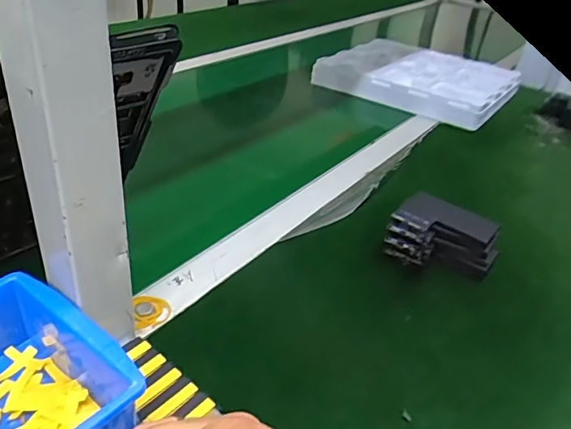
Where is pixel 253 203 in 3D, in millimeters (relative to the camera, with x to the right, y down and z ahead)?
(-74, -25, 1129)

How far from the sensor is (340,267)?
45.6cm

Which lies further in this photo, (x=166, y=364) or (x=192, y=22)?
(x=192, y=22)

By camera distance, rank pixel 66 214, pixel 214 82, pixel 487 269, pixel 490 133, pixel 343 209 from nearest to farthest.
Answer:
pixel 66 214
pixel 487 269
pixel 343 209
pixel 490 133
pixel 214 82

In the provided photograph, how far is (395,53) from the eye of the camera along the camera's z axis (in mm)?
1064

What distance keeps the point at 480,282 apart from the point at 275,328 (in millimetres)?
206

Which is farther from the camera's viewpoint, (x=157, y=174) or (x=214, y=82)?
(x=214, y=82)

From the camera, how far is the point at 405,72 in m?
0.888

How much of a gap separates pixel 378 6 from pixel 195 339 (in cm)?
157.2

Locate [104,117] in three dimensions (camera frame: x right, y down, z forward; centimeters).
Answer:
(-10.0, -5.3, 27.1)

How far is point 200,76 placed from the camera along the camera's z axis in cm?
144.3

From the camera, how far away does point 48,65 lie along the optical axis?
0.756 ft

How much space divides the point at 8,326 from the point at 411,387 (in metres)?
0.295

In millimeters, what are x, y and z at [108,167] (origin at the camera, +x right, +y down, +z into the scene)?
(-103, -27, 286)

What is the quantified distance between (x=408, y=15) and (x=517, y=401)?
1632 mm

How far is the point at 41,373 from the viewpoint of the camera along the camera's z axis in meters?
0.330

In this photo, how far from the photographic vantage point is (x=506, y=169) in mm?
635

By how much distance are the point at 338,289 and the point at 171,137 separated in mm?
824

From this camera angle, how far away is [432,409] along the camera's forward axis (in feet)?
1.146

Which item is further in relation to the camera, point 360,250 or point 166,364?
point 360,250

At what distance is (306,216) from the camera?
0.533 meters

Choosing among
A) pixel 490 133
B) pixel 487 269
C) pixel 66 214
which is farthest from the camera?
pixel 490 133

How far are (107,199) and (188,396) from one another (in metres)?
0.139
